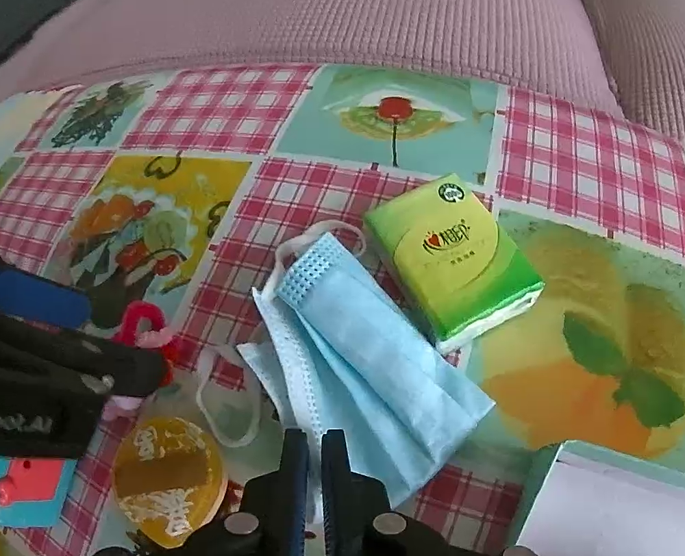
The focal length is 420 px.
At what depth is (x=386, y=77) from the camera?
0.248 metres

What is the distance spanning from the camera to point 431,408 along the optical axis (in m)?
0.133

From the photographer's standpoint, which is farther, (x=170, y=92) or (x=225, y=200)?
(x=170, y=92)

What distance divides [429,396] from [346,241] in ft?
0.279

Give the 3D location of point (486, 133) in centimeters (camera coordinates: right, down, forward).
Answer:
(7.9, -8.1, 21.3)

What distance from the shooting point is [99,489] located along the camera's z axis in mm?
151

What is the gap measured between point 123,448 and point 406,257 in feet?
0.447

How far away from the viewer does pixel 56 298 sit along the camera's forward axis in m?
0.151

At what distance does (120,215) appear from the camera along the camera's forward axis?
8.97 inches

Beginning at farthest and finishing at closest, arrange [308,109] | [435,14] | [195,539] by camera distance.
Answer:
[435,14] → [308,109] → [195,539]

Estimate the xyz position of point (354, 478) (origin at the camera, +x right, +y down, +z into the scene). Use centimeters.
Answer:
(0.4, 4.8, 9.4)

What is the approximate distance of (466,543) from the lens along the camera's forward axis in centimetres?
12.5

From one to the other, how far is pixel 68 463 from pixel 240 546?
14.0cm

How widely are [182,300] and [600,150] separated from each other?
238mm

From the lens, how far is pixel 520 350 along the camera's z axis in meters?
0.157

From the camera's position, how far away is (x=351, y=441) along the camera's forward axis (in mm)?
135

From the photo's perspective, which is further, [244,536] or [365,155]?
[365,155]

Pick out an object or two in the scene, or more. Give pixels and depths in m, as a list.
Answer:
- desk (603, 170): 0.193 m
- tissue pack (452, 259): 0.154 m
